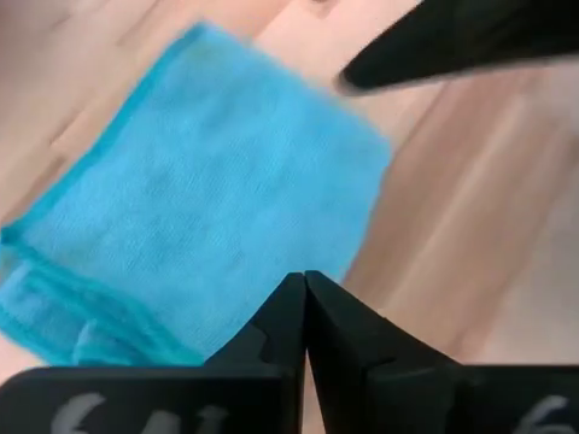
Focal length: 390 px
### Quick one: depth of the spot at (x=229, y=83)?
It's roughly 19.4 cm from the lens.

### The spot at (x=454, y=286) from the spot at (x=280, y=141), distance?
It's about 10.4 cm.

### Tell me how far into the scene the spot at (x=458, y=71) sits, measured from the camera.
Roughly 10.8 cm from the viewpoint.

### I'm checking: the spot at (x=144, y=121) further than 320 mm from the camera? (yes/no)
No

